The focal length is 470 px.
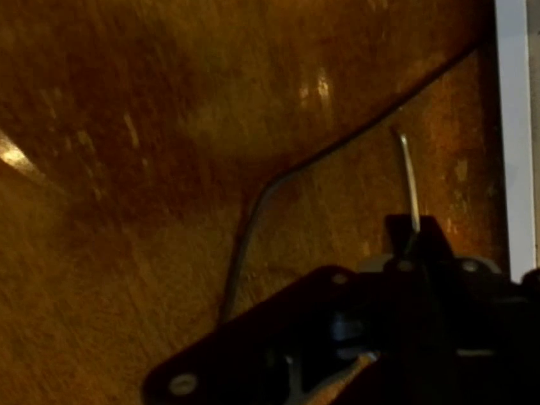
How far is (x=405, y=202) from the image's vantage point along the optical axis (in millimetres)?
234

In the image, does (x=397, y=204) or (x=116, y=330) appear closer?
(x=116, y=330)

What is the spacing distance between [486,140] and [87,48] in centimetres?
19.3

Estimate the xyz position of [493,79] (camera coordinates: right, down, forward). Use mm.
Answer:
(116, -64, 232)

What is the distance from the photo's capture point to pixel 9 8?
16.6 cm

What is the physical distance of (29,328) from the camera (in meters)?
0.193

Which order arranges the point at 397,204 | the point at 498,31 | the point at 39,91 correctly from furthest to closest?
the point at 397,204 > the point at 498,31 > the point at 39,91

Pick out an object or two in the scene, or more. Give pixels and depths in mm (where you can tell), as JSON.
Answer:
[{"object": "black cable", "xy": [325, 152]}, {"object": "white toaster oven", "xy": [515, 117], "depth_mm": 204}, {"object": "slim metal utensil", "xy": [409, 178], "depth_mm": 227}]

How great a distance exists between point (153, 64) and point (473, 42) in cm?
15.3

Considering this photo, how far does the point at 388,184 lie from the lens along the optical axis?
228 mm

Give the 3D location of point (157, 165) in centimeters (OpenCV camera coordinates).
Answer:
(-4.4, -1.5, 19.2)

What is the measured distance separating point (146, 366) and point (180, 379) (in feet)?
0.438

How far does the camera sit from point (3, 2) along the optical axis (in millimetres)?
165

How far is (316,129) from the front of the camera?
209 mm

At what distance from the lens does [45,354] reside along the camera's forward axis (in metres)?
0.197

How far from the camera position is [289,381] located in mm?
104

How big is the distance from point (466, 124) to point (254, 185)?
0.117 meters

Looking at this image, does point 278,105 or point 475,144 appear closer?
point 278,105
